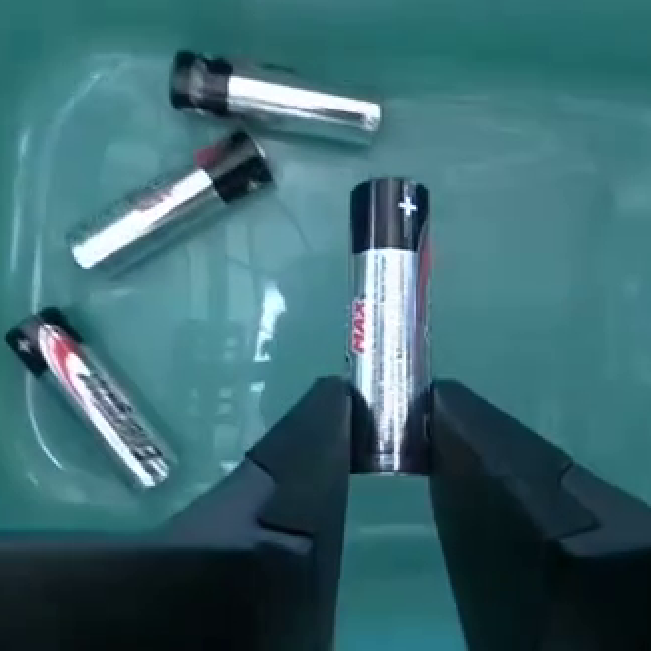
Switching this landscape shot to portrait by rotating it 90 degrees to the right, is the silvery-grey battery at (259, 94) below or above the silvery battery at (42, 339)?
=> below
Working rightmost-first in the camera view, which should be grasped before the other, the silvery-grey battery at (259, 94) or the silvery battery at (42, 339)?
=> the silvery-grey battery
